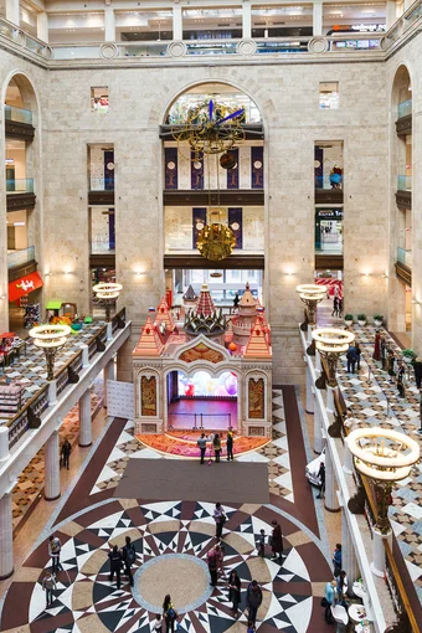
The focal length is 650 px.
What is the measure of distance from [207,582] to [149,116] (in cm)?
2149

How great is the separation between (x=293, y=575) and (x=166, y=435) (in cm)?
1014

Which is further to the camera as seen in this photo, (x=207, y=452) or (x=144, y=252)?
(x=144, y=252)

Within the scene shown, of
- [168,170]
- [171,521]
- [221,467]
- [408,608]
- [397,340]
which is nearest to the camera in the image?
[408,608]

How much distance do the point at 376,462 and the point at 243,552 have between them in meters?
8.80

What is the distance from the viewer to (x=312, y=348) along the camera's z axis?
80.0ft

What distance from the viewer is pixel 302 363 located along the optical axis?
101ft

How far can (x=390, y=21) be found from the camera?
2968 cm

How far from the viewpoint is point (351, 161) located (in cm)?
2960

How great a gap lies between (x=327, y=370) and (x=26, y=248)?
52.0 feet

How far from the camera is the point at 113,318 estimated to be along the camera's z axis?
29.1 metres

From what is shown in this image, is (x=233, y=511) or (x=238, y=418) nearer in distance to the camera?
(x=233, y=511)

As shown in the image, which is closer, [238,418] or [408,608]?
[408,608]

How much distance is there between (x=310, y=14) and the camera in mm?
31934

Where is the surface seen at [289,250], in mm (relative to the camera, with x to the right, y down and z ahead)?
(3687, -3105, 30476)

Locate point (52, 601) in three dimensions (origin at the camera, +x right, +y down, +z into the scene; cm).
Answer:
(-370, 665, 1513)

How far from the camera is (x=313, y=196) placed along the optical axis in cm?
3013

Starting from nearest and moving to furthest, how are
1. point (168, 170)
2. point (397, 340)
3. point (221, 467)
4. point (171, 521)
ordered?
point (171, 521), point (221, 467), point (397, 340), point (168, 170)

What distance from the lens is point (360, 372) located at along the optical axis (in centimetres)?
2252

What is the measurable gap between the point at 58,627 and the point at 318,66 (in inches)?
981

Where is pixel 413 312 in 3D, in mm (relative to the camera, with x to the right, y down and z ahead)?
(7311, -155, 23454)

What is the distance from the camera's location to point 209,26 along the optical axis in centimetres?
3346

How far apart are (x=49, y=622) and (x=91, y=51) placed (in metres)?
24.8
